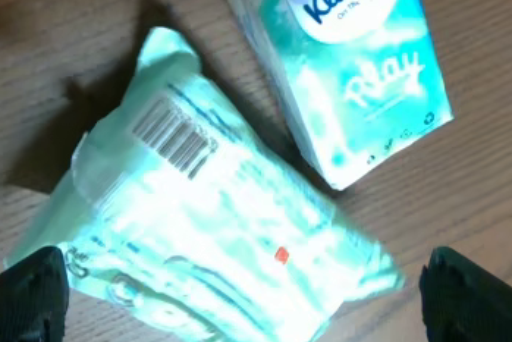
the small Kleenex pack seen at [327, 8] separation from fingertips (inches): 3.0
the pale green wipes pack seen at [200, 237] lateral offset (inches; use signs: + is right): -0.4
fingertip plane to the pale green wipes pack seen at [200, 237] (inches): 1.4
